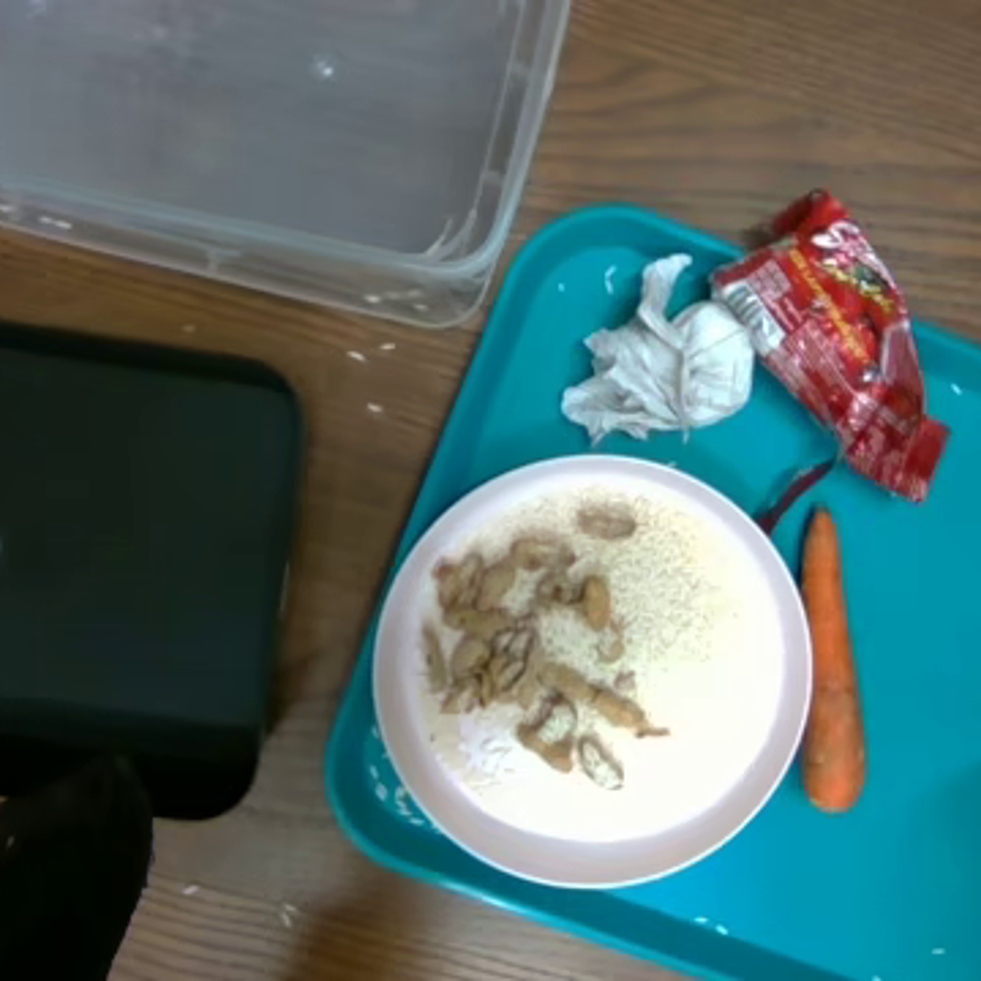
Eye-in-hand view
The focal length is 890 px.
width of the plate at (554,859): 0.186 m
